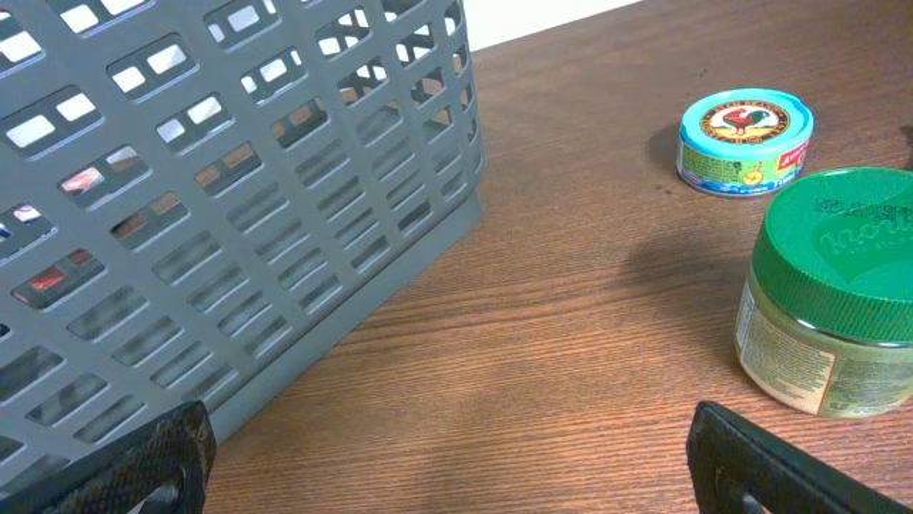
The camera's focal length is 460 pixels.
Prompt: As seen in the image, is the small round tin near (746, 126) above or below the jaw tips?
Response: above

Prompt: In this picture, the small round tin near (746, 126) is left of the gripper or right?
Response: right

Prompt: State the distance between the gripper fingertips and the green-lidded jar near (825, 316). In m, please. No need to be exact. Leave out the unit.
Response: 0.14

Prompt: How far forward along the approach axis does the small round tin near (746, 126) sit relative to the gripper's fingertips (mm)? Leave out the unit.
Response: 226

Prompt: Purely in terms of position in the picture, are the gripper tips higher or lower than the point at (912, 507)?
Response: higher

